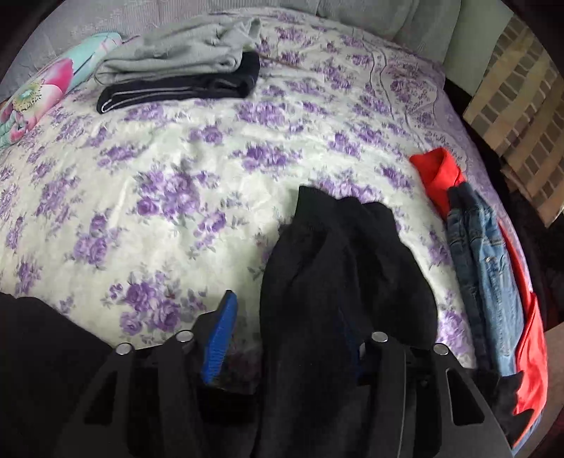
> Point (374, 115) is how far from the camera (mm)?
327 mm
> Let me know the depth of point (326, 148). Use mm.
227 mm
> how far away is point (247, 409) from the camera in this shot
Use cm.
9.1 cm
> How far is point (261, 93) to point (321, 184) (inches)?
7.9 in
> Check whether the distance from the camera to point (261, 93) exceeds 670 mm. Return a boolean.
false
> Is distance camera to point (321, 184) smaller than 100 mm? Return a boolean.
false
